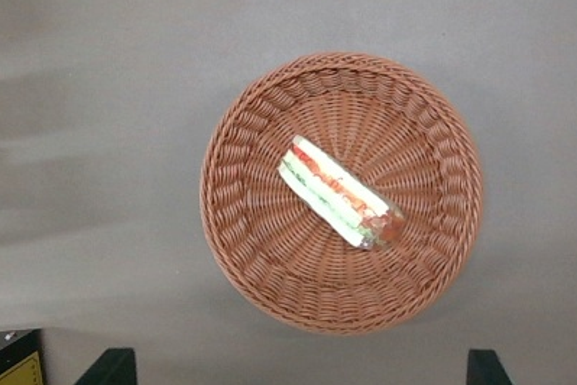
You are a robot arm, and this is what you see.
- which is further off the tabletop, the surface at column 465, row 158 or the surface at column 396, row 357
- the surface at column 465, row 158
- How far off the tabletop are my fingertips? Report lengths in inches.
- approximately 18.7 inches
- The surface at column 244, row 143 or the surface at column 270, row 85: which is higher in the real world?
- the surface at column 270, row 85
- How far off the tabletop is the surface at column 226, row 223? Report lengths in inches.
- approximately 1.3 inches
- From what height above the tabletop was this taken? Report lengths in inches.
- approximately 25.0 inches
